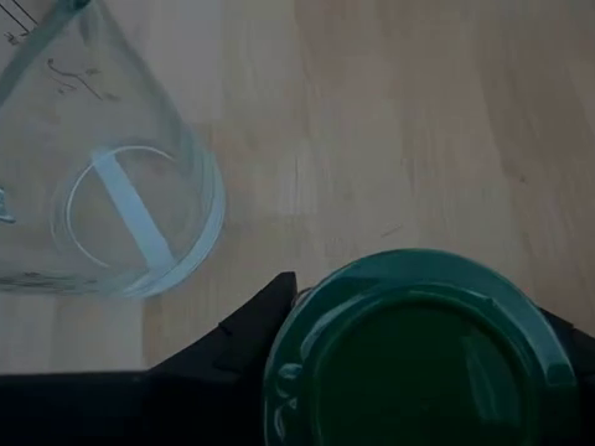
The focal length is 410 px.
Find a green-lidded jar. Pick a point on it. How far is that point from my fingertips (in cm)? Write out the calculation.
Where the fingertips would meet: at (383, 294), depth ~ 10.9 cm
Green-lidded jar: at (419, 359), depth ~ 6.2 cm
Ahead = object depth - fingertip depth = 6.2 - 10.9 = -4.7 cm
Right of the fingertips ~ 0.1 cm
Down from the fingertips ~ 0.2 cm
Straight-line distance = sqrt(ahead**2 + right**2 + down**2) = sqrt((-4.7)**2 + 0.1**2 + 0.2**2) = 4.7 cm
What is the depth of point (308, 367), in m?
0.062
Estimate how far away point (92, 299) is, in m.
0.186
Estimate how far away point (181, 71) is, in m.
0.219
